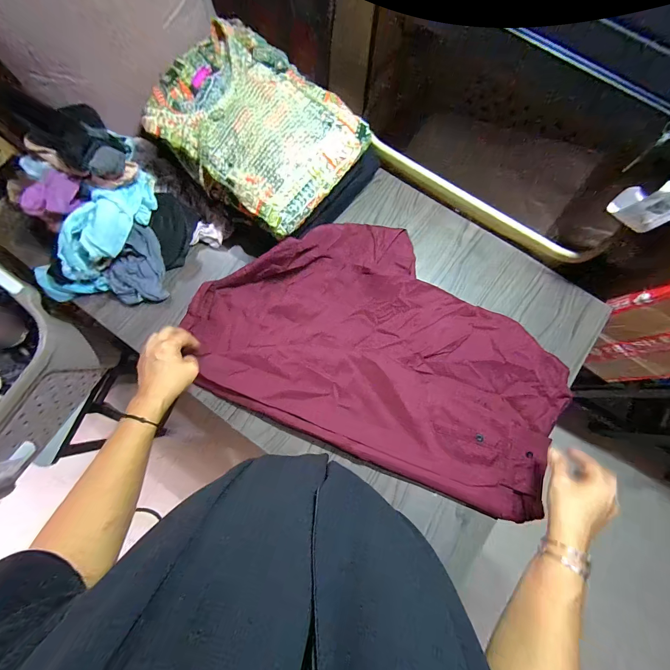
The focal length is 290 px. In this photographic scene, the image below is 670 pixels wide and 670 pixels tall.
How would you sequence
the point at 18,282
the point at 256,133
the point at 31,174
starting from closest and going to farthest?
the point at 256,133
the point at 31,174
the point at 18,282

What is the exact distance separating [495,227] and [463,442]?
0.42 metres

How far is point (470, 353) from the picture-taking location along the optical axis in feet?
1.74

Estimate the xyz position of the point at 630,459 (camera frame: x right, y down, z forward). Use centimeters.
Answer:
(135.2, 57.0, 132.8)

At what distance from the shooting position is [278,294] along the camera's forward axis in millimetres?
557

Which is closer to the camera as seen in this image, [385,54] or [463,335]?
[463,335]

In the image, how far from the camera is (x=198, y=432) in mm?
1295

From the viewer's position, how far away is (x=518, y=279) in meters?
0.57

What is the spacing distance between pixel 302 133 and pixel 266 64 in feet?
0.44

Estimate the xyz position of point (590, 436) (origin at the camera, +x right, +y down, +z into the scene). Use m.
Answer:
(1.278, 0.506, 1.451)

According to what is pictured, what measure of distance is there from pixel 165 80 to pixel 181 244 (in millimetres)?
248

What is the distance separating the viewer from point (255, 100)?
443 millimetres

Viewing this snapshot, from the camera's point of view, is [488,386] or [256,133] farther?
[488,386]

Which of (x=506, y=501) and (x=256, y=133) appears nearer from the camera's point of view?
(x=256, y=133)

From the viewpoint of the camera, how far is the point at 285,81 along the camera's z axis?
45.7cm

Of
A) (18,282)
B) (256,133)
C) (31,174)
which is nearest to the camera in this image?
(256,133)

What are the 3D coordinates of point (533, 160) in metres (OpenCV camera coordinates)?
(0.404, -0.354, 0.588)

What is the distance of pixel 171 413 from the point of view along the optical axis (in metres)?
1.22

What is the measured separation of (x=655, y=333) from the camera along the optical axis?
0.56 metres

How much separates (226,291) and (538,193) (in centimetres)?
65.7

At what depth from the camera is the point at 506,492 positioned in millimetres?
486

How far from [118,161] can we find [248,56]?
26.5 centimetres

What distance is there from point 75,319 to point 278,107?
61.7 centimetres
